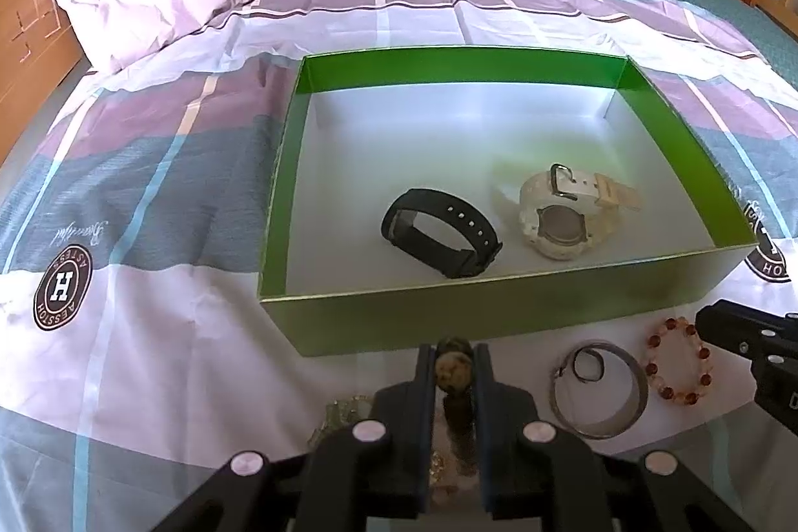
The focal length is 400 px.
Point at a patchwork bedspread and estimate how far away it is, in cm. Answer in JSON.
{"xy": [140, 370], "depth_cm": 18.9}
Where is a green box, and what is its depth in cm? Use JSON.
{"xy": [488, 306], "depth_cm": 18.7}
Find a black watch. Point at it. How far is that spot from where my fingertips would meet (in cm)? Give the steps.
Where the fingertips would meet: at (450, 358), depth: about 13.1 cm
Black watch: at (452, 210), depth: about 21.1 cm
Ahead = object depth - fingertip depth = 21.1 - 13.1 = 8.0 cm
Right of the fingertips: about 0.1 cm
Down from the fingertips: about -5.9 cm
Total distance = sqrt(ahead^2 + right^2 + down^2) = sqrt(8.0^2 + 0.1^2 + (-5.9)^2) = 9.9 cm
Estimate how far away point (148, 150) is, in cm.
29.7
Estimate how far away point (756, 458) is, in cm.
18.3
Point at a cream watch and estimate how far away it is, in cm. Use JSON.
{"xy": [567, 210], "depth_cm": 26.3}
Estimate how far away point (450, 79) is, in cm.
29.9
